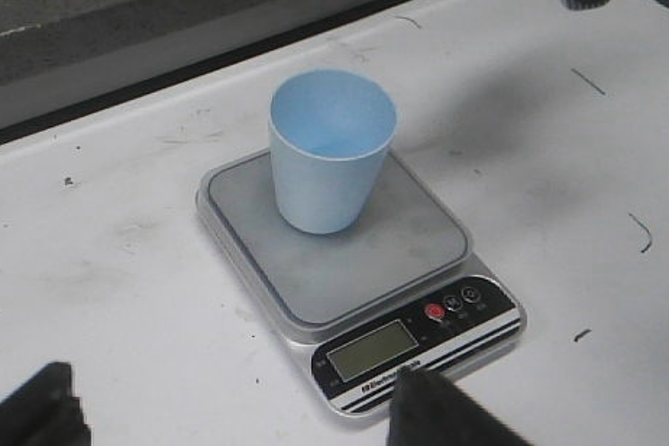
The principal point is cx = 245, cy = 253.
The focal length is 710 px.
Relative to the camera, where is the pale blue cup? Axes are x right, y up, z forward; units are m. (0.054, 0.084, 0.439)
